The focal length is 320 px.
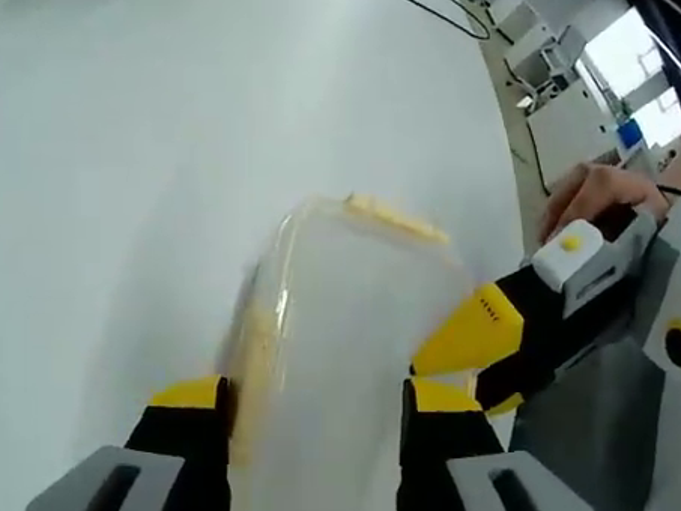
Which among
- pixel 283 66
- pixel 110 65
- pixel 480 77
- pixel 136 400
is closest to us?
pixel 136 400

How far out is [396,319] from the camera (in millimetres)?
225

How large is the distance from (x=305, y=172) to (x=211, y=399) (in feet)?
0.570

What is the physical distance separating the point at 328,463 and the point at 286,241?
0.150 meters

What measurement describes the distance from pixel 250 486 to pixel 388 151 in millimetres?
278

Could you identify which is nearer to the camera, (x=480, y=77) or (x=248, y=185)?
(x=248, y=185)

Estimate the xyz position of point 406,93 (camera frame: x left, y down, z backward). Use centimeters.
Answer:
(-7.5, -17.4, -31.0)

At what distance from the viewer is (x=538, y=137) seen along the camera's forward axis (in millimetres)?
2202

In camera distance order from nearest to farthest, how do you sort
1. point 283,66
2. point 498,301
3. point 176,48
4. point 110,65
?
1. point 498,301
2. point 110,65
3. point 176,48
4. point 283,66

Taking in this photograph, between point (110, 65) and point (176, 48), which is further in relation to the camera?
point (176, 48)

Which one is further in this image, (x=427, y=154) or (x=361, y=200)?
(x=427, y=154)

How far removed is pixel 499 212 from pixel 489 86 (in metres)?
0.261

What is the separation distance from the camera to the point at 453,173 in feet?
0.995

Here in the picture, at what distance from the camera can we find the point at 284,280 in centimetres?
19.5

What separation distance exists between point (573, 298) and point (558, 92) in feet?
10.384

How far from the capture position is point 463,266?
272 millimetres

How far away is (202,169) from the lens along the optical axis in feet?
0.618

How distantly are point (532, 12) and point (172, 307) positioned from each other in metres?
4.510

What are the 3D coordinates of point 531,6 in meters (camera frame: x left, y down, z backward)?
(-2.422, -2.923, -2.414)

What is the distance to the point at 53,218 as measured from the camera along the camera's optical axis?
0.134m

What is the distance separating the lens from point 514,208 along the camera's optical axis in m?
0.345

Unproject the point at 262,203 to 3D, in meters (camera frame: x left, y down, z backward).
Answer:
(0.051, -0.034, -0.202)

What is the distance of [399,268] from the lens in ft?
0.782
